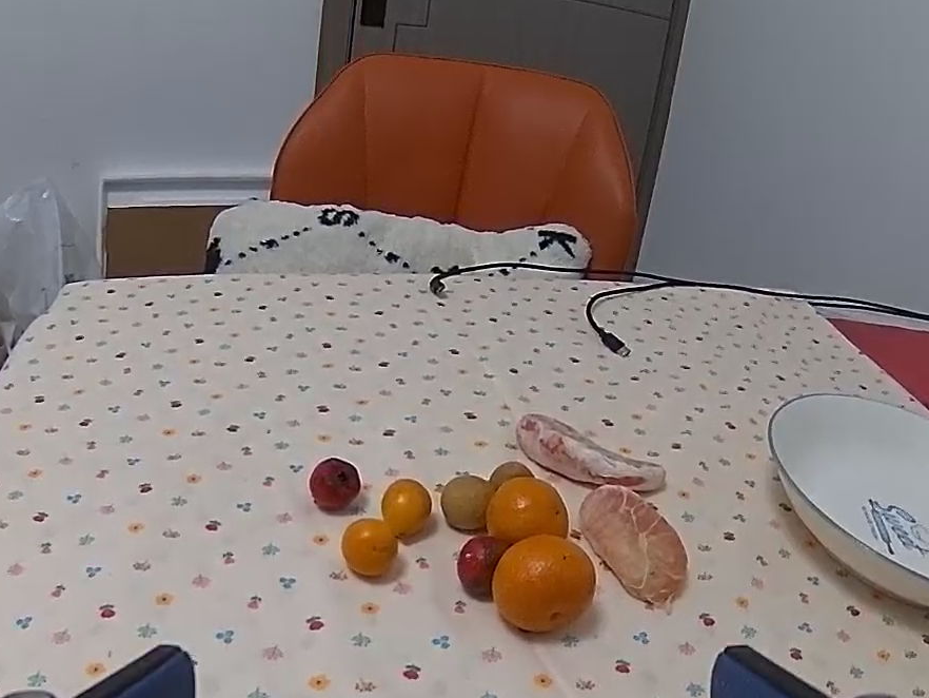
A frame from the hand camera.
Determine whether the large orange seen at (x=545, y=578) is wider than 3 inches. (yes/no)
no

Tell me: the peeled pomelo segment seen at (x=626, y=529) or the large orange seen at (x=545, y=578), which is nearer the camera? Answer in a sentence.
Of the peeled pomelo segment seen at (x=626, y=529) and the large orange seen at (x=545, y=578), the shallower in depth is the large orange.

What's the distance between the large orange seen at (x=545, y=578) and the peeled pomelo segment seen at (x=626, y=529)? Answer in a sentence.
The real-world distance between the large orange seen at (x=545, y=578) and the peeled pomelo segment seen at (x=626, y=529) is approximately 3.1 inches.

